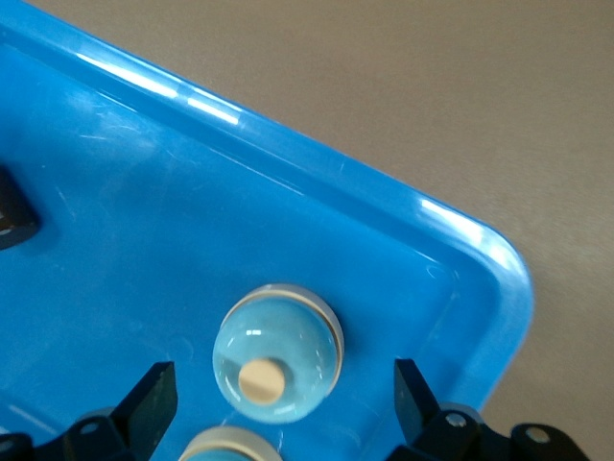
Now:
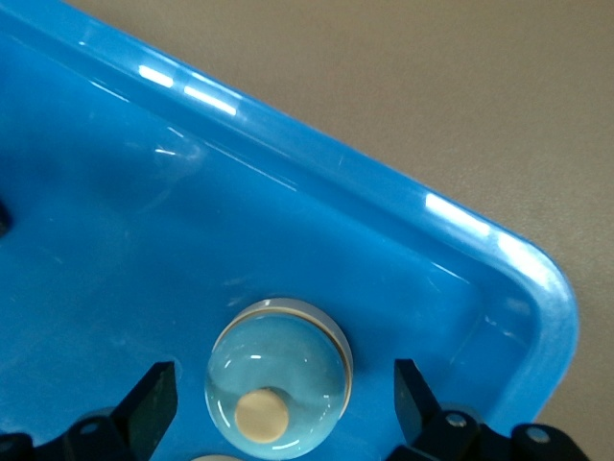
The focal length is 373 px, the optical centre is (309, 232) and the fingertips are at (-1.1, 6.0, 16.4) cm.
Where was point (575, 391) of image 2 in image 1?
[531, 356]
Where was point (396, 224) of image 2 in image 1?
[379, 215]
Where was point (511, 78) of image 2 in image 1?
[475, 84]
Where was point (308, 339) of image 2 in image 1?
[303, 318]
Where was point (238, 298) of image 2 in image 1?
[241, 284]
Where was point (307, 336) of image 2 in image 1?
[302, 316]
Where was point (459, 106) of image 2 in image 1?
[430, 109]
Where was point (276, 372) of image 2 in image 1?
[274, 345]
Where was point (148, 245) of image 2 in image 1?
[159, 239]
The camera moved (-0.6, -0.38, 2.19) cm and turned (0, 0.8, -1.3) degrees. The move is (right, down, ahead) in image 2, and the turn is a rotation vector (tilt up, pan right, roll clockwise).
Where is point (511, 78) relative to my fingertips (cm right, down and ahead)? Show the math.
In image 1: (475, 84)
Lens distortion: small
Without the rotation = (475, 84) rotated by (0, -0.8, 1.3) degrees = (472, 89)
Parallax in x = 472 − 511 = -39 px
Pixels from centre = 472 − 309 = 163 px
Depth = (focal length × move right − pixels from centre × move ahead) ÷ parallax = (373 × (-0.6) − 163 × 2.19) ÷ (-39) = (-223.8 − 356.97) ÷ (-39) = -580.77 ÷ (-39) = 14.9 cm
Right of the camera = (x − centre x) × depth ÷ focal length = (511 − 309) × 14.9 ÷ 373 = 8.1 cm
Down from the camera = (y − centre y) × depth ÷ focal length = (78 − 232) × 14.9 ÷ 373 = -6.2 cm
From the fingertips = (right, down, depth) − fingertips = (8.1, -6.2, 14.9) − (-1.1, 6.0, 16.4) = (9.2, -12.2, -1.5) cm
Would closing now pinch that exact spot? no
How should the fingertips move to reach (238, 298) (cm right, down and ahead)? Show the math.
In image 1: (241, 284)
Lens distortion: small
Without the rotation = (241, 284) rotated by (0, -0.8, 1.3) degrees = (234, 283)
Parallax in y = 283 − 298 = -15 px
Pixels from centre = 283 − 232 = 51 px
Depth = (focal length × move down − pixels from centre × move ahead) ÷ parallax = (373 × (-0.38) − 51 × 2.19) ÷ (-15) = (-141.74 − 111.69) ÷ (-15) = -253.43 ÷ (-15) = 16.9 cm
Right of the camera = (x − centre x) × depth ÷ focal length = (238 − 309) × 16.9 ÷ 373 = -3.2 cm
Down from the camera = (y − centre y) × depth ÷ focal length = (298 − 232) × 16.9 ÷ 373 = 3.0 cm
From the fingertips = (right, down, depth) − fingertips = (-3.2, 3.0, 16.9) − (-1.1, 6.0, 16.4) = (-2.1, -3.0, 0.5) cm
Would closing now pinch that exact spot? no
